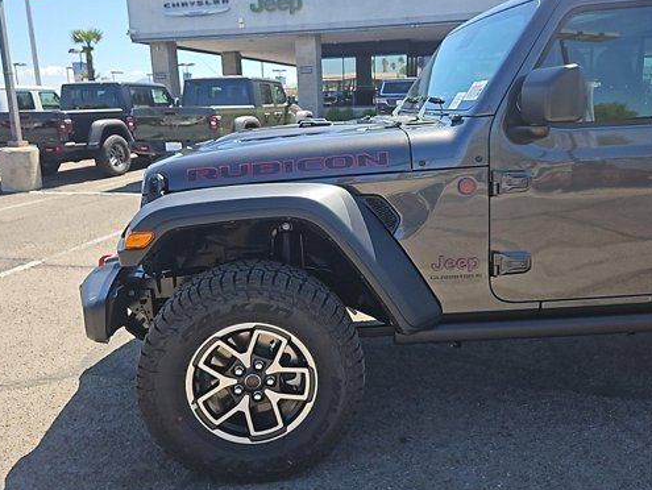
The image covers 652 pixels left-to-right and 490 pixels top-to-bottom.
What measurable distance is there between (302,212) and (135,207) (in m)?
6.92

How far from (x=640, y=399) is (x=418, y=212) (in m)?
1.60

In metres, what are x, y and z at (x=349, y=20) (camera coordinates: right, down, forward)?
(0.90, -8.56, 22.12)

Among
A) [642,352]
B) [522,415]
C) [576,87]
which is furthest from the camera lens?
[642,352]

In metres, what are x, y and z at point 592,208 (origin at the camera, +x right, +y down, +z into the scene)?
(1.11, -0.15, 2.43)

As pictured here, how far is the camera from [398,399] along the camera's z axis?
3.09m

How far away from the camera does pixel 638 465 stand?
8.10ft

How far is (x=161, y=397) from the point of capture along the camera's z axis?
7.85 ft

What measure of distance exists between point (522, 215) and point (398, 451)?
3.83 ft

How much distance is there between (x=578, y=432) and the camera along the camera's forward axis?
2.71m

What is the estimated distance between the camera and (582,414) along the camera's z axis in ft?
9.36

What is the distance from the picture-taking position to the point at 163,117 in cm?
1073

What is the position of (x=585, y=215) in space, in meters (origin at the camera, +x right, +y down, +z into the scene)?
(1.09, -0.12, 2.44)

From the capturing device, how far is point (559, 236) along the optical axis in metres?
2.46

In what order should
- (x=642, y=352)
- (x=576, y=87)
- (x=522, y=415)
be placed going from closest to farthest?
(x=576, y=87)
(x=522, y=415)
(x=642, y=352)

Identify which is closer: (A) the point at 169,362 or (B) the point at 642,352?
(A) the point at 169,362

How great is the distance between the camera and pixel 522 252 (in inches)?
97.5

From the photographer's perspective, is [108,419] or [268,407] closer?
[268,407]

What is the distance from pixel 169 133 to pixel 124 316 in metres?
8.50

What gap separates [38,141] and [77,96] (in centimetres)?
200

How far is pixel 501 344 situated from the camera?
12.0 feet

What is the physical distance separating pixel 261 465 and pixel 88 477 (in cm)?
77
